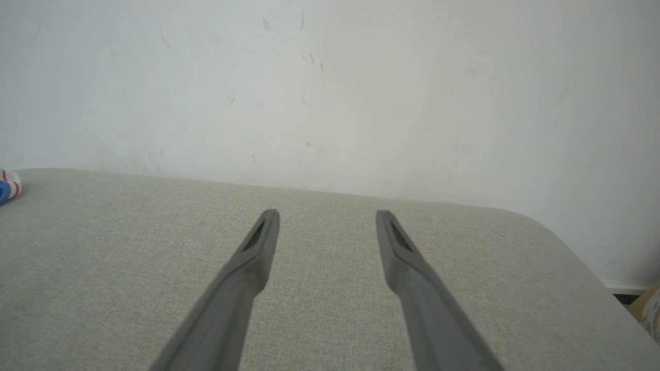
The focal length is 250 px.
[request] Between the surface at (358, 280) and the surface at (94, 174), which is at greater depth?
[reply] the surface at (94, 174)
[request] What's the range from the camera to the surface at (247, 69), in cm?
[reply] 47.6 cm
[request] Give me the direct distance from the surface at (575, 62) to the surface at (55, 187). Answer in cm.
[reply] 91.7 cm
